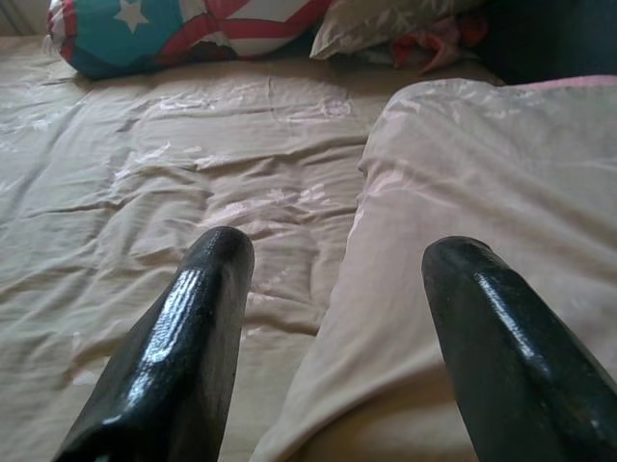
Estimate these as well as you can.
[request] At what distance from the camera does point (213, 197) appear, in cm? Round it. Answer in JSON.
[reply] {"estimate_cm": 58}
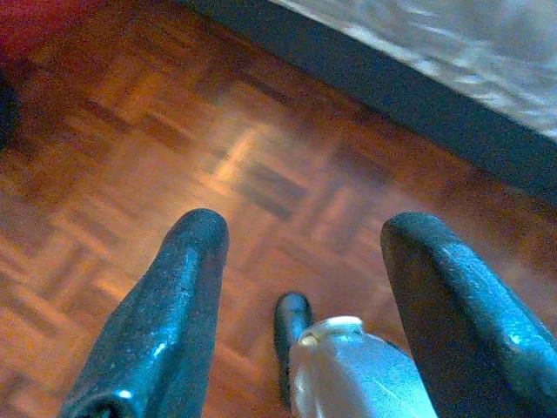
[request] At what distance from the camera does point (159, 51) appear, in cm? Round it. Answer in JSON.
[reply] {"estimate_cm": 80}
